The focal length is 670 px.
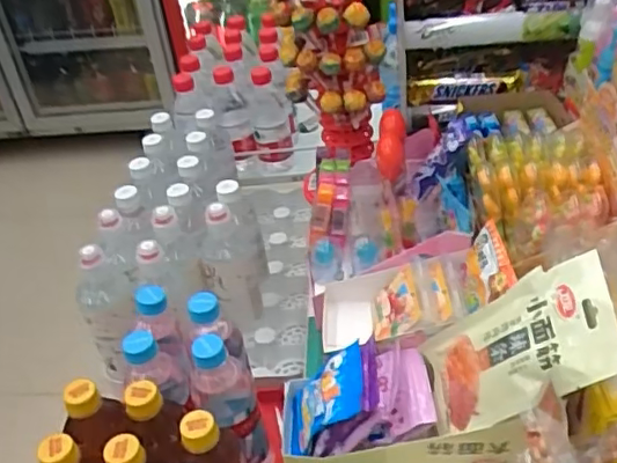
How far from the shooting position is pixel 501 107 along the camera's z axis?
2.594 feet

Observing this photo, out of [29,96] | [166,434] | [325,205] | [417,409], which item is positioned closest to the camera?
[417,409]

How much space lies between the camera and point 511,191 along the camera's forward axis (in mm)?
638

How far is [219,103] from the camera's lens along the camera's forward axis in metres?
1.06

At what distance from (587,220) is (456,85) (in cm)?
26.0

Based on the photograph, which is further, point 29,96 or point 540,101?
point 29,96

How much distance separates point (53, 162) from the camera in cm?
253.0

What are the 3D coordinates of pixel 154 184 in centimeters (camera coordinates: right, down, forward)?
(-21.0, -6.4, 91.3)

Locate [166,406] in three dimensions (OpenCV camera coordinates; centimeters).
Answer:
(-13.4, 16.6, 63.2)

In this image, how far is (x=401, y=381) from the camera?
577mm

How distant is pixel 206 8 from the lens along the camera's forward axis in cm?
207.2

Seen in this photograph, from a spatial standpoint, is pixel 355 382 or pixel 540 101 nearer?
pixel 355 382

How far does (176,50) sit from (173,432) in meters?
2.34

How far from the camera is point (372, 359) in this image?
0.59m

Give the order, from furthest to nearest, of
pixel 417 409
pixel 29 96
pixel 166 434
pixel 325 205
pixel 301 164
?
pixel 29 96 > pixel 301 164 > pixel 325 205 > pixel 166 434 > pixel 417 409

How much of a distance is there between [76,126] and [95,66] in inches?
8.98

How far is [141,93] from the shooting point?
237.6 cm

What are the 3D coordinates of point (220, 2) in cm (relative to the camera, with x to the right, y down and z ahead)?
(-26.9, -70.0, 204.5)

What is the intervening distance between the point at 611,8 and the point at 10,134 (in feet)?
8.03

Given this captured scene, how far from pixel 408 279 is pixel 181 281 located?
29.9 centimetres

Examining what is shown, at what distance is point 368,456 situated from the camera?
56.1 centimetres

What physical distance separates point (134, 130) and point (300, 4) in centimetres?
161.7

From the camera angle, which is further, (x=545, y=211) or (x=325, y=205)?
(x=325, y=205)
